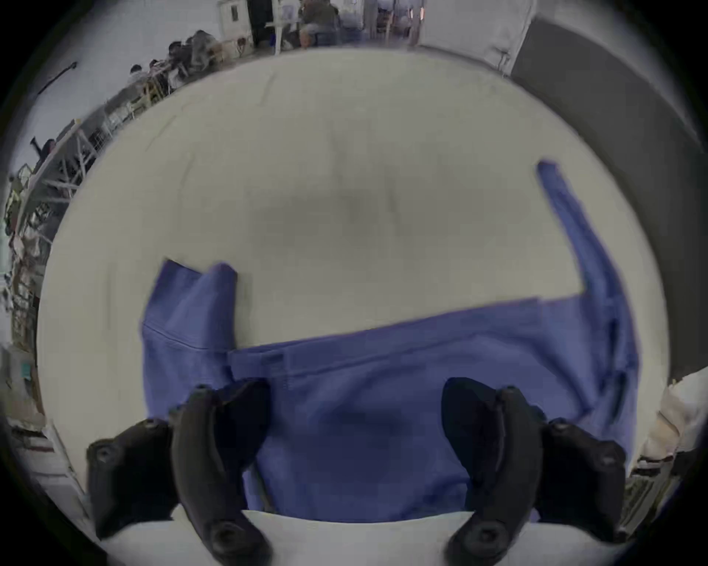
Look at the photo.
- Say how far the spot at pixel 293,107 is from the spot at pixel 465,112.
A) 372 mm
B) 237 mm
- B)
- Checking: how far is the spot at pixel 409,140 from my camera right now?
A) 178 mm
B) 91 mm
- A)
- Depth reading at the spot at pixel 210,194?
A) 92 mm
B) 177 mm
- B)
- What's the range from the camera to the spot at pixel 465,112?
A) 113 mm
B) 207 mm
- B)
